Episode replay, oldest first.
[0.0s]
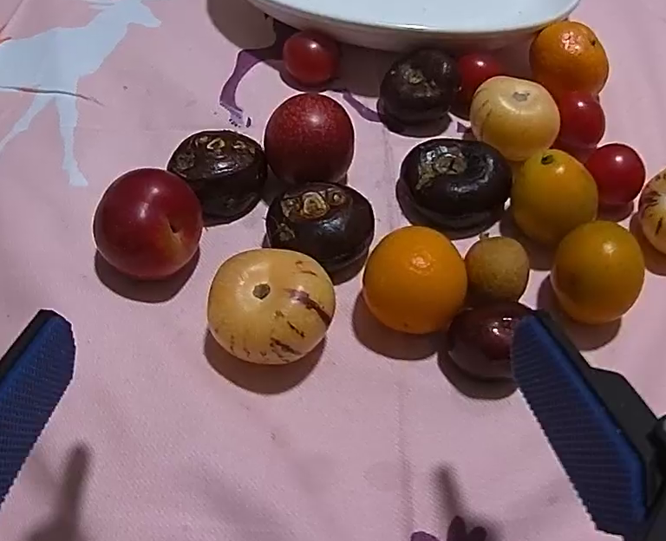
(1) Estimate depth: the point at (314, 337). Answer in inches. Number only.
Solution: 6.4
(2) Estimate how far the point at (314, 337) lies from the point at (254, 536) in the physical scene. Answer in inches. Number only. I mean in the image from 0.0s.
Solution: 2.5
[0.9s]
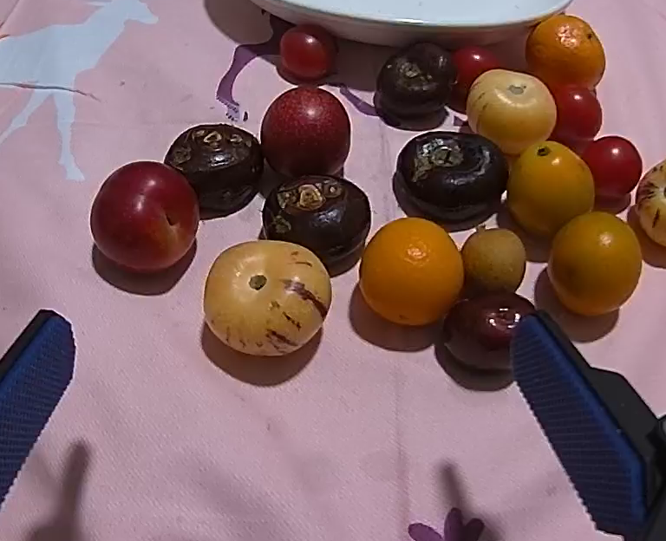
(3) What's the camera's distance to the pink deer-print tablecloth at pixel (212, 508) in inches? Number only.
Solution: 5.6
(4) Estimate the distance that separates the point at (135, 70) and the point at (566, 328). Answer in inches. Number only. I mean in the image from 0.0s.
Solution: 10.1
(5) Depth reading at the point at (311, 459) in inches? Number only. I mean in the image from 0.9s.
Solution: 6.2
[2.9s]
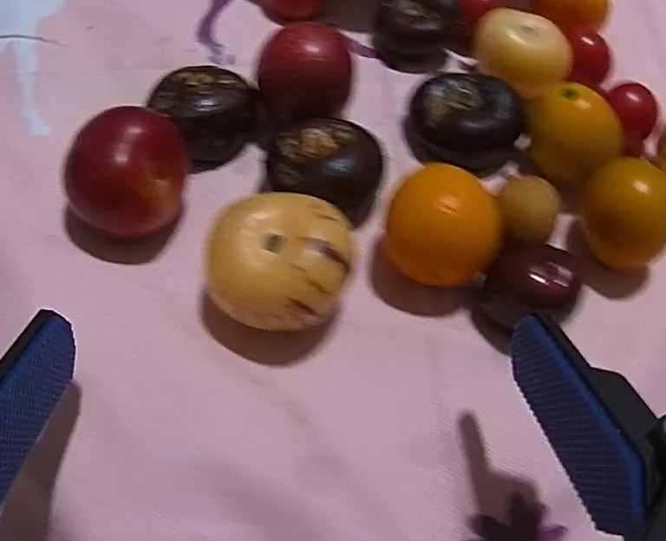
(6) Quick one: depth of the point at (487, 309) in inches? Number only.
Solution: 6.0
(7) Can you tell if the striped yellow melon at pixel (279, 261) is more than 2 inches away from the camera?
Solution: Yes
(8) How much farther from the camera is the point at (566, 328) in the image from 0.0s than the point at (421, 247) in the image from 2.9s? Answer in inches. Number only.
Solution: 1.7
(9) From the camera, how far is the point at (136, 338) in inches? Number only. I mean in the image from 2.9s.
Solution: 5.7
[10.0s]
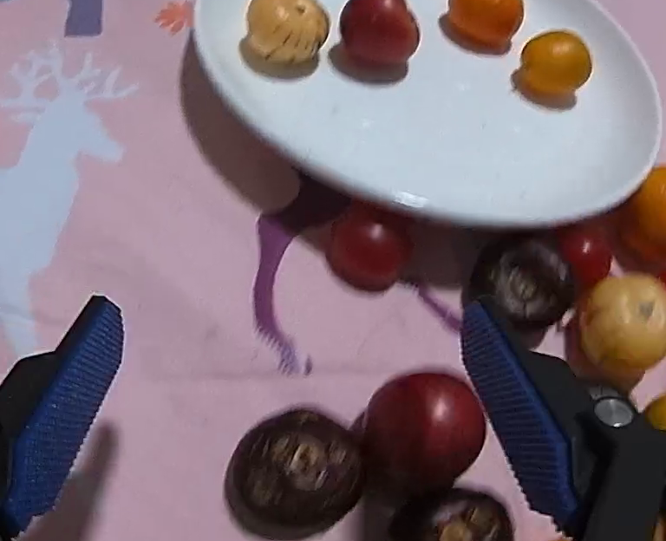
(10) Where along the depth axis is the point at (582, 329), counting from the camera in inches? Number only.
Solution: 7.7
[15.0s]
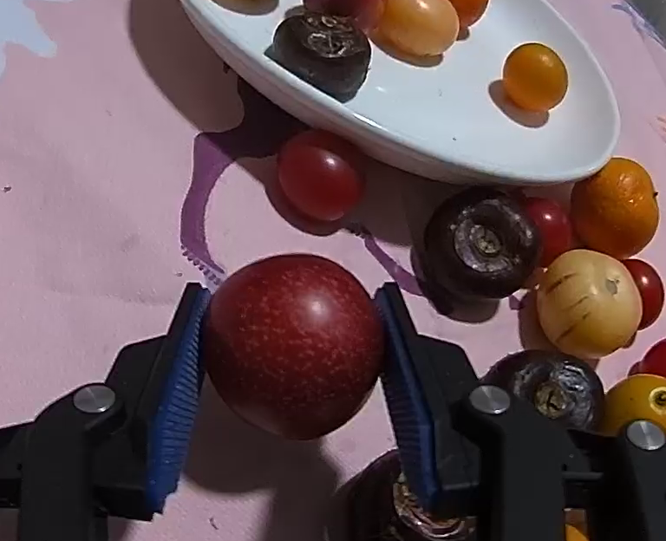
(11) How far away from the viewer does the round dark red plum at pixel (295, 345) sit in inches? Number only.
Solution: 3.8
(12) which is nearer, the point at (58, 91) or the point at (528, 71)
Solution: point at (58, 91)
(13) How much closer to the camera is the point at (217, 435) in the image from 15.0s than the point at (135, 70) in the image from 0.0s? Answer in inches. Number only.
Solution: 5.5
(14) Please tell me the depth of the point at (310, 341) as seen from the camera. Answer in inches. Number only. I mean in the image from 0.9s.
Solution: 7.3
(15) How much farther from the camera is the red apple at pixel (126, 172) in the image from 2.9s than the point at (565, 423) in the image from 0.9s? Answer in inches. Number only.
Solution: 2.1
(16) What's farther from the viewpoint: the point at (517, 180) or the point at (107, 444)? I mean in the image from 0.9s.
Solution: point at (517, 180)
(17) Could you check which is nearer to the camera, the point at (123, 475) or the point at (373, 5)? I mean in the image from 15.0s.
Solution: point at (123, 475)
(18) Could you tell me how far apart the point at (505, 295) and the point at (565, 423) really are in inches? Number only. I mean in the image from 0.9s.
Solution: 3.3
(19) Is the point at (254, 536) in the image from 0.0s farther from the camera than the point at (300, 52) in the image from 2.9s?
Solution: No
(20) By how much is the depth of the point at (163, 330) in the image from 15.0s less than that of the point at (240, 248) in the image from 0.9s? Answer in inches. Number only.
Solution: 1.1
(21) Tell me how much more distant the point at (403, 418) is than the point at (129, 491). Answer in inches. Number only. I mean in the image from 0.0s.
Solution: 1.0
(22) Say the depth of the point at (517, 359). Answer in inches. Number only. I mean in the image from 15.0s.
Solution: 6.3
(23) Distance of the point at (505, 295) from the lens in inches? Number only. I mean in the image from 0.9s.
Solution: 6.7
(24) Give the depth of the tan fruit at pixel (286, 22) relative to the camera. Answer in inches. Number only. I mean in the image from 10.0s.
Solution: 8.9
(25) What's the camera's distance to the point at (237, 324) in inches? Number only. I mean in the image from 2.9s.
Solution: 6.0
